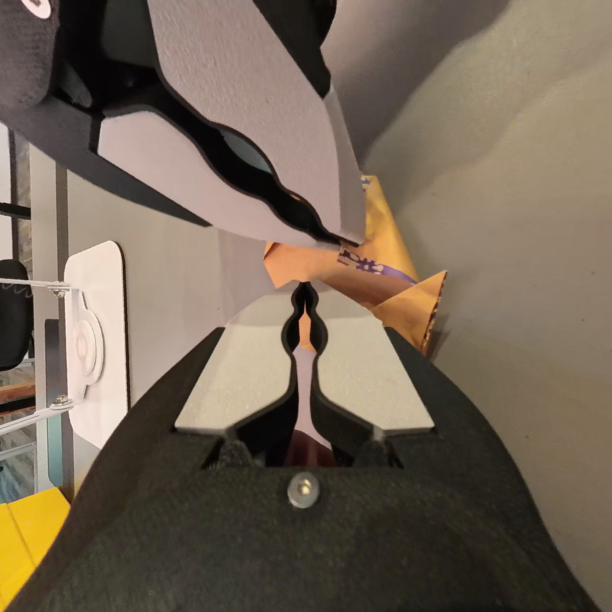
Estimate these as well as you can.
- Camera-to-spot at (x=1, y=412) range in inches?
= 53.4
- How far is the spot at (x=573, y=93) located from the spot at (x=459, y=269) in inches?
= 2.6
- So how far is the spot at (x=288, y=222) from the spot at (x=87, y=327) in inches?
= 12.2
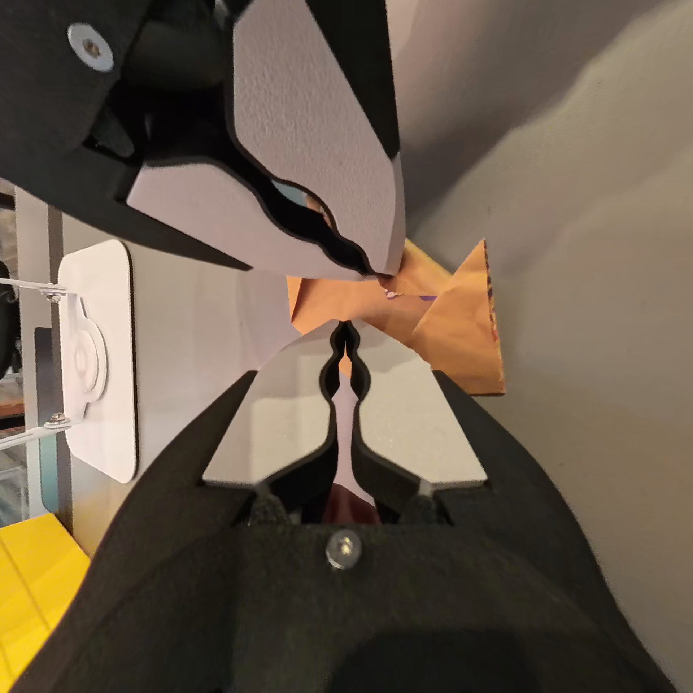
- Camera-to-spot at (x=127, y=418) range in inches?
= 10.4
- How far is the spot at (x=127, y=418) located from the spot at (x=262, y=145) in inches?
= 11.4
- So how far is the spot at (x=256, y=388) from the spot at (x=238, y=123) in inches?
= 2.6
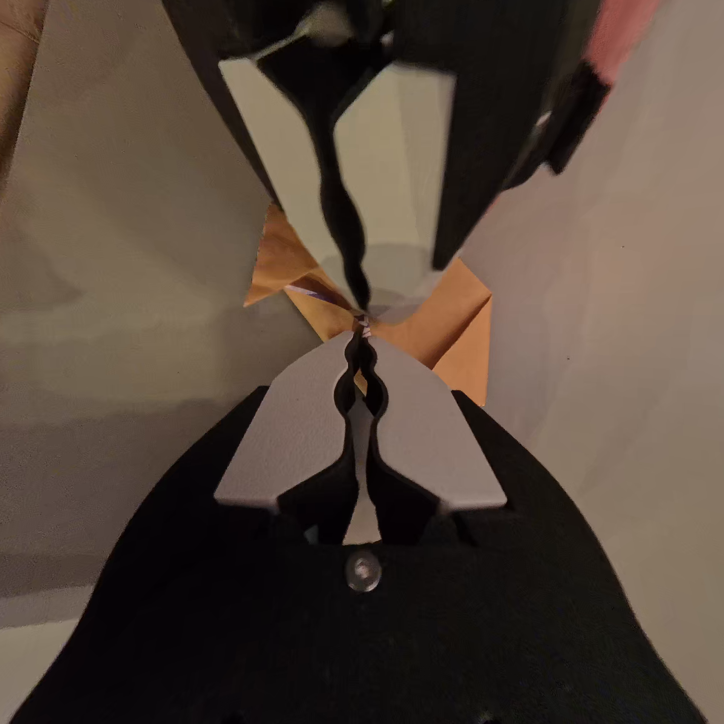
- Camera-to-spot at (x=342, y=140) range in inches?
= 2.6
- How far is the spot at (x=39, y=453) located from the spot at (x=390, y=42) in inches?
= 8.8
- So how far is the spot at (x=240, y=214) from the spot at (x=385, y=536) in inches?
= 6.9
